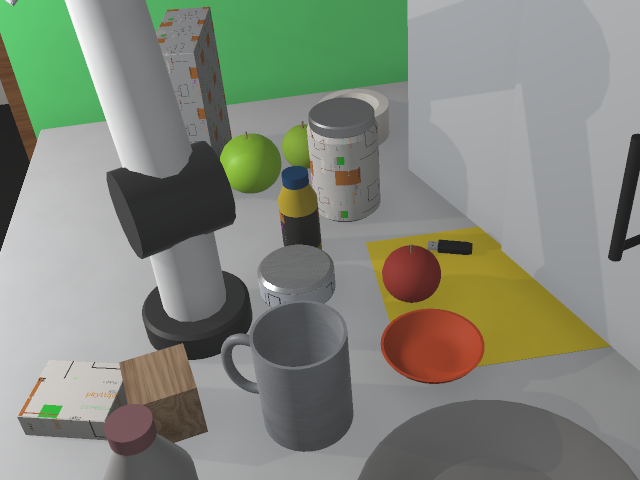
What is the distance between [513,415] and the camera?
667mm

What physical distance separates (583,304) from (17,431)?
0.568 metres

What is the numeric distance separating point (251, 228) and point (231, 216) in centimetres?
23.8

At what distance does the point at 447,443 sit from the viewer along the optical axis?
0.658 metres

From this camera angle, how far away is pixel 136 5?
64.6 centimetres

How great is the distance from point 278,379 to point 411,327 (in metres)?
0.198

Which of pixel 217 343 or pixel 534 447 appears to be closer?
pixel 534 447

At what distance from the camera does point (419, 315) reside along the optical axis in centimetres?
77.5

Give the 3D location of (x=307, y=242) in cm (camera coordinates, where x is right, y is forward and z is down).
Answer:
(-1.4, 87.4, 0.3)

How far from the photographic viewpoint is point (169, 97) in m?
0.677

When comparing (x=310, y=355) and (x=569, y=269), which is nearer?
(x=310, y=355)

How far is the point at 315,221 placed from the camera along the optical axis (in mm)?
867

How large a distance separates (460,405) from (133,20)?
44.1 centimetres

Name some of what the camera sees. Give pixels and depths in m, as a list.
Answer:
- bowl (432, 345): 0.761 m
- jar (344, 158): 0.887 m

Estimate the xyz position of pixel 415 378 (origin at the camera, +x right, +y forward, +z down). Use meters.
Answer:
(0.089, 0.702, 0.129)

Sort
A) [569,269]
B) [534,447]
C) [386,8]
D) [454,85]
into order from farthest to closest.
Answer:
[386,8]
[454,85]
[569,269]
[534,447]

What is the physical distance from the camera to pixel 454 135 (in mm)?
901

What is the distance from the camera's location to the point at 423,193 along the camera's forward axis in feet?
3.240
